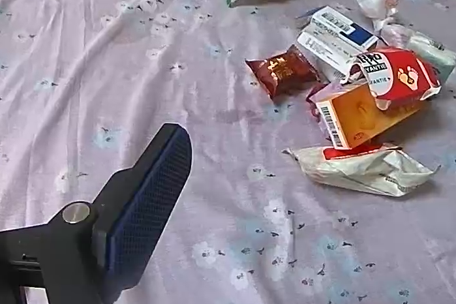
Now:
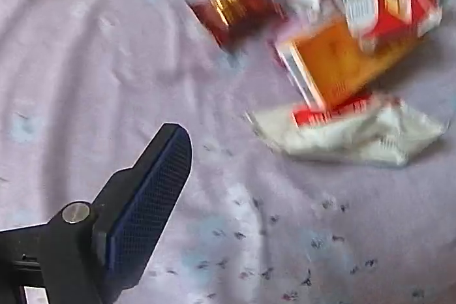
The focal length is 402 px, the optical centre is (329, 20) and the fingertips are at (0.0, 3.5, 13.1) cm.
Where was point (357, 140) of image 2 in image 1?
[369, 174]
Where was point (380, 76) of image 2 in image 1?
[390, 131]
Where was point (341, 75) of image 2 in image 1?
[361, 126]
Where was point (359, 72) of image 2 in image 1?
[375, 126]
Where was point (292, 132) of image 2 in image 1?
[322, 162]
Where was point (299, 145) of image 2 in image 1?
[327, 171]
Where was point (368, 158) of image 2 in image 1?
[375, 189]
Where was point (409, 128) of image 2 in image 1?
[408, 169]
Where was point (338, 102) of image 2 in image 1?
[357, 146]
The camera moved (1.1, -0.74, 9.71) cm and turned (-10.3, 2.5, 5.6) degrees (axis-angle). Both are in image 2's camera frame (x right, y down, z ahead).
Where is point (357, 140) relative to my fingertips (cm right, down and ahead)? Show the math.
In image 1: (369, 174)
Lens distortion: too large to triangulate
Estimated depth ≈ 23.4 cm
Right of the camera ≈ 1.7 cm
Down from the camera ≈ 7.2 cm
Offset = (right, down, depth) − fingertips = (1.7, 7.2, 23.4) − (0.0, 3.5, 13.1) = (1.7, 3.7, 10.3) cm
If I closed now, would that point be between the fingertips? no
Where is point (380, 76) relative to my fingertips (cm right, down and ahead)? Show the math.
In image 1: (390, 131)
Lens distortion: too large to triangulate
Estimated depth ≈ 31.6 cm
Right of the camera = (x − centre x) × depth ÷ focal length = (380 − 329) × 31.6 ÷ 402 = 4.0 cm
Down from the camera = (y − centre y) × depth ÷ focal length = (76 − 20) × 31.6 ÷ 402 = 4.4 cm
Offset = (right, down, depth) − fingertips = (4.0, 4.4, 31.6) − (0.0, 3.5, 13.1) = (4.0, 0.9, 18.5) cm
If I closed now, would that point be between the fingertips? no
